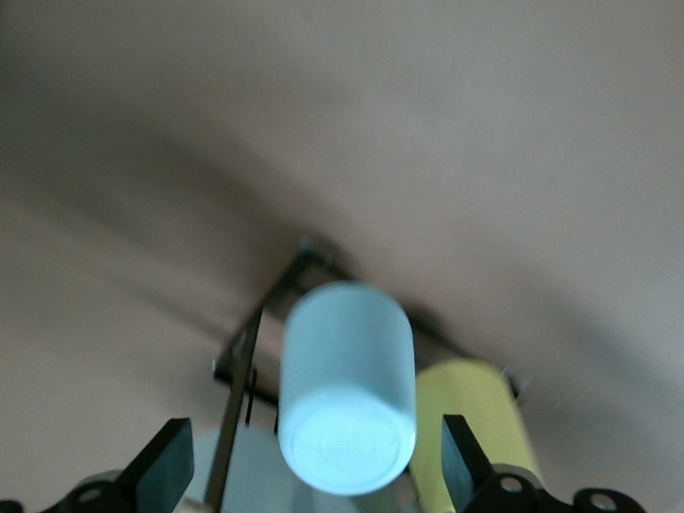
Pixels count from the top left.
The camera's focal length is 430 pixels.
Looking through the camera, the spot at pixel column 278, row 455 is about 9.6 inches away.
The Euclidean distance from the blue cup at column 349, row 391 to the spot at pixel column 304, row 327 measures 2.3 inches.
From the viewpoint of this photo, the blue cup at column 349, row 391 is 6.7 inches away.
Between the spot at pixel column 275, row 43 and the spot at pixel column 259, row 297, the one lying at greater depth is the spot at pixel column 259, row 297.
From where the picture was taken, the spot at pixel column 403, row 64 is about 10.4 inches away.
